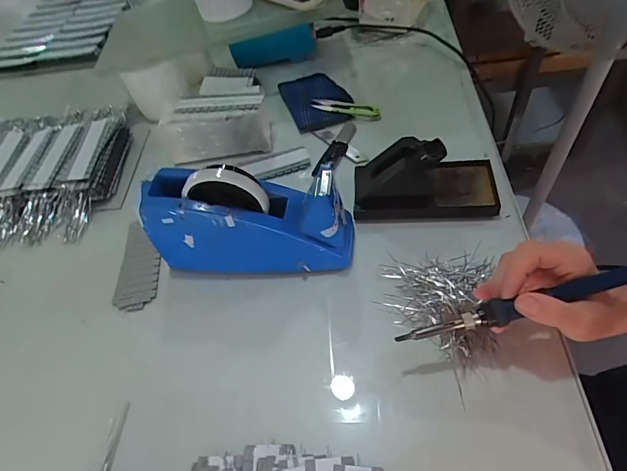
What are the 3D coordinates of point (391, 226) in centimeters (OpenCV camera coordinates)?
(9.1, -1.1, 45.4)

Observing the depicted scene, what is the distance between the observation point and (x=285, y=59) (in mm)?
673

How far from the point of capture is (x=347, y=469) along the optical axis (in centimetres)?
30.5

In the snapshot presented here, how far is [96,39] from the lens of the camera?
31.59 inches

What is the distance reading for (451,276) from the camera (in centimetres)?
38.6

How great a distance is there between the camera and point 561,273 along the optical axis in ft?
0.998

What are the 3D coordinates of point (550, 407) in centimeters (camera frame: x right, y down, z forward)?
(19.4, 14.1, 31.5)

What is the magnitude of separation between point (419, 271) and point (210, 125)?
329 millimetres

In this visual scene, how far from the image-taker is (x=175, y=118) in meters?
0.530

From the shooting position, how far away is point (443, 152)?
406 millimetres

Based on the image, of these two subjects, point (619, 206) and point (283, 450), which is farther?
point (619, 206)

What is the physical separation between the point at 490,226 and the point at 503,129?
3.722 feet

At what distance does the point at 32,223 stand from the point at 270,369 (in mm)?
385

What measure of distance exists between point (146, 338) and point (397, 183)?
0.321m

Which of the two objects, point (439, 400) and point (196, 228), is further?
point (196, 228)

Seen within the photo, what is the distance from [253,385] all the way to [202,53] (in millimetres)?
550

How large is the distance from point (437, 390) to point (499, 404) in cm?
5.0

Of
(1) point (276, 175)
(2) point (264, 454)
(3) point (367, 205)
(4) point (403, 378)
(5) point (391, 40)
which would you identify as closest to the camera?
(2) point (264, 454)

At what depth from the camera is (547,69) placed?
3.835 ft

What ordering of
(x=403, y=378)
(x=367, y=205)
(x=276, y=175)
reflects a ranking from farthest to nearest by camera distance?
(x=276, y=175) → (x=367, y=205) → (x=403, y=378)

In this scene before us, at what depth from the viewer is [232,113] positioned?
20.30 inches

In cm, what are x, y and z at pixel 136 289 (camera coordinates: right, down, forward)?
(-20.3, 6.2, 44.9)

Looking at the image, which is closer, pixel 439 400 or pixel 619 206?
pixel 439 400
